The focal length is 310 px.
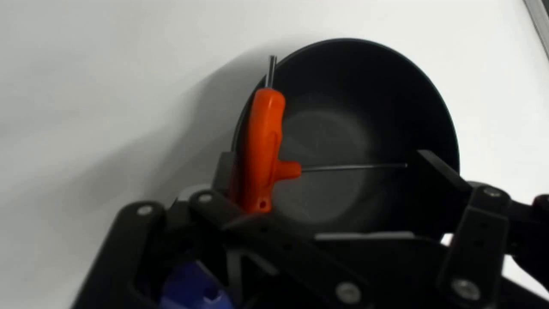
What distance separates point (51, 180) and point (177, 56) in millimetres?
117

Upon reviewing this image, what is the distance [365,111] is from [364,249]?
0.194 meters

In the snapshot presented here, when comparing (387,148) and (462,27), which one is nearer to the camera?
(387,148)

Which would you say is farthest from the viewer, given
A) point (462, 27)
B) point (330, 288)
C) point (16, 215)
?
point (462, 27)

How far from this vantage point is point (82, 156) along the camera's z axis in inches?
8.08

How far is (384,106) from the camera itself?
258 millimetres

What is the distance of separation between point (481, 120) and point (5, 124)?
0.420 m

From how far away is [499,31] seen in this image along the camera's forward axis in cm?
36.4

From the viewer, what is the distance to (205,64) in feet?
0.783

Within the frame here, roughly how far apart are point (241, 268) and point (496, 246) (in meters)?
0.069

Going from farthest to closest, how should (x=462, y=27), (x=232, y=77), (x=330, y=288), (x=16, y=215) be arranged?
(x=462, y=27) → (x=232, y=77) → (x=16, y=215) → (x=330, y=288)

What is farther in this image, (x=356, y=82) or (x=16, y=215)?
(x=356, y=82)

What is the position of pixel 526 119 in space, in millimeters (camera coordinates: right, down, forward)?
(295, -42, 371)

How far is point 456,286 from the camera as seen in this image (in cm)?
6.8

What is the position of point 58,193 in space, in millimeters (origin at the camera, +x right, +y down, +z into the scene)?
(-137, 24, 199)

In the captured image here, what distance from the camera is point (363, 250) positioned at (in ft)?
0.292

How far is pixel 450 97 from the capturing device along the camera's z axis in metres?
0.331

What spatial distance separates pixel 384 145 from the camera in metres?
0.272

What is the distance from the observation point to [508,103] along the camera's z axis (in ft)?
1.187

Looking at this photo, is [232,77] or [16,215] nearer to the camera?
[16,215]

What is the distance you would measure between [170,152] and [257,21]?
127mm

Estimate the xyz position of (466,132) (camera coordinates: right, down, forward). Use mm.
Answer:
(202, -25, 334)

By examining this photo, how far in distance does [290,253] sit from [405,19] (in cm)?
31.5
